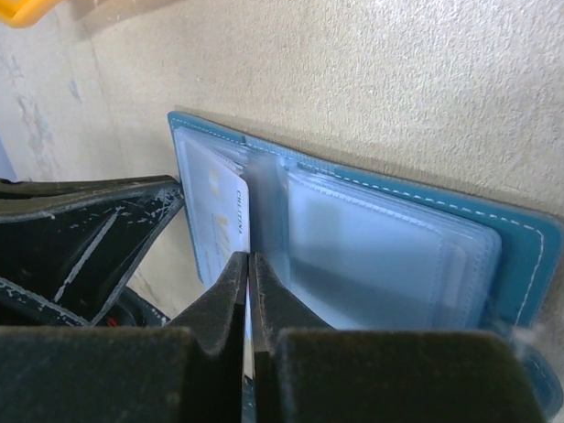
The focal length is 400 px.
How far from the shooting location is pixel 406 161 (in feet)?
0.382

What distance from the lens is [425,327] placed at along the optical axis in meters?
0.127

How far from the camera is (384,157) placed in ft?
0.396

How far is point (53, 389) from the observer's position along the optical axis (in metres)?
0.029

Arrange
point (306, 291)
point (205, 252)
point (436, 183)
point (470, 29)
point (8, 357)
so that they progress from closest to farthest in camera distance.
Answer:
point (8, 357) → point (470, 29) → point (436, 183) → point (306, 291) → point (205, 252)

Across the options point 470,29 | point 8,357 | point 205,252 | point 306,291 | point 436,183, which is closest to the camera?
point 8,357

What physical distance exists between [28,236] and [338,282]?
12.9 centimetres

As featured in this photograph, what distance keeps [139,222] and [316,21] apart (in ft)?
0.393

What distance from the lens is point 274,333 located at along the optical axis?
75mm

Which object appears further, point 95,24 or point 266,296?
point 95,24

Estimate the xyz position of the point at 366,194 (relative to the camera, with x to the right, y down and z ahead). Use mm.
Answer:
(26, -5, 125)

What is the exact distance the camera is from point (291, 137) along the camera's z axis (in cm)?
14.3

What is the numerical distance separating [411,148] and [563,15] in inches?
1.68

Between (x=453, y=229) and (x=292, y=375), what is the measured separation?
0.299ft

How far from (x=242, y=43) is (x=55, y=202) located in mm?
102

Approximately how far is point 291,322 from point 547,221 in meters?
0.063

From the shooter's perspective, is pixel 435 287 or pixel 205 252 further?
pixel 205 252

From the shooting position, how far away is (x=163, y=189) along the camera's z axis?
0.616 feet

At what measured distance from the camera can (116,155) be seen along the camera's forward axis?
257 millimetres

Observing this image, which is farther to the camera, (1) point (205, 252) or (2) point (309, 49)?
(1) point (205, 252)

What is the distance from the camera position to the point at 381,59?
0.110 m

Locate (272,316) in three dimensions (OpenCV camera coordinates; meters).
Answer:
(-0.002, 0.023, 0.085)

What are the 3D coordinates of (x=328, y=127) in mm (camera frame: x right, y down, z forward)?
(15, -27, 131)
